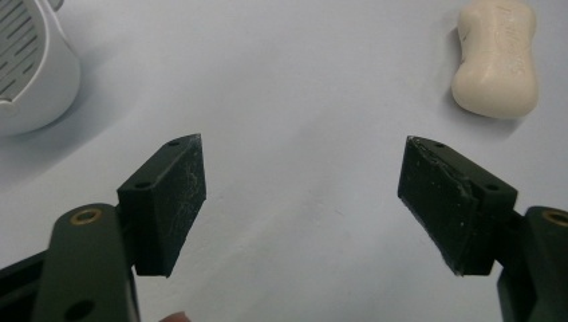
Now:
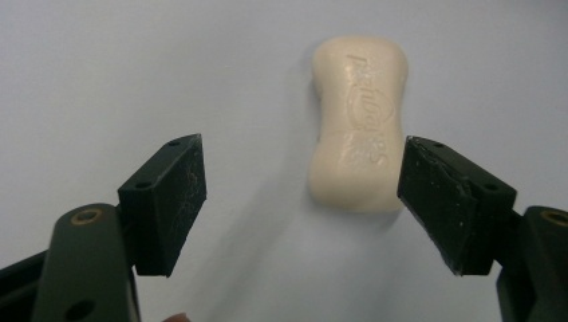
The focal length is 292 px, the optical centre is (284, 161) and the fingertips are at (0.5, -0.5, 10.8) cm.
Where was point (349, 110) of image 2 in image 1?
[496, 39]
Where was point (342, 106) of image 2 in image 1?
[490, 36]
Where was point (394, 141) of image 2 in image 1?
[529, 64]
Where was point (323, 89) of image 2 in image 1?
[471, 28]
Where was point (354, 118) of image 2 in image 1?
[500, 44]
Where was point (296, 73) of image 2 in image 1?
[438, 27]
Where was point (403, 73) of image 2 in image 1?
[534, 26]
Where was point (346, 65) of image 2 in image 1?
[494, 11]
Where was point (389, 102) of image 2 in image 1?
[526, 39]
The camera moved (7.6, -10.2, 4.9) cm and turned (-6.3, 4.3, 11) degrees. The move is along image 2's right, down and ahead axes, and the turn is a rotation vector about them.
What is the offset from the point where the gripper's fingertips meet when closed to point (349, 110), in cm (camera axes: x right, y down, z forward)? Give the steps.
In image 1: (496, 39)
Lens distortion: small
Without the rotation = (496, 39) rotated by (6.3, -4.3, -11) degrees = (446, -31)
Disparity in y = -31 - 110 = -141 px
Pixels from centre = -31 - 161 = -192 px
Depth = (focal length * move down - pixels from centre * move ahead) / disparity = (292 * (-10.2) - (-192) * 4.9) / (-141) = (-2978.4 - (-940.8)) / (-141) = -2037.6 / (-141) = 14.5 cm
Right of the camera = (x - centre x) * depth / focal length = (349 - 284) * 14.5 / 292 = 3.2 cm
Down from the camera = (y - centre y) * depth / focal length = (110 - 161) * 14.5 / 292 = -2.5 cm
From the fingertips = (right, down, depth) - fingertips = (3.2, -2.5, 14.5) - (0.5, -0.5, 10.8) = (2.7, -2.0, 3.7) cm
Is that point where the fingertips would close? no
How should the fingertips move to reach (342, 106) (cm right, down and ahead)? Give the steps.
In image 1: (490, 36)
Lens distortion: small
Without the rotation = (490, 36) rotated by (6.3, -4.3, -11) degrees = (440, -33)
Disparity in y = -33 - 106 = -139 px
Pixels from centre = -33 - 161 = -194 px
Depth = (focal length * move down - pixels from centre * move ahead) / disparity = (292 * (-10.2) - (-194) * 4.9) / (-139) = (-2978.4 - (-950.6)) / (-139) = -2027.8 / (-139) = 14.6 cm
Right of the camera = (x - centre x) * depth / focal length = (342 - 284) * 14.6 / 292 = 2.9 cm
Down from the camera = (y - centre y) * depth / focal length = (106 - 161) * 14.6 / 292 = -2.8 cm
From the fingertips = (right, down, depth) - fingertips = (2.9, -2.8, 14.6) - (0.5, -0.5, 10.8) = (2.4, -2.3, 3.8) cm
Is that point where the fingertips would close? no
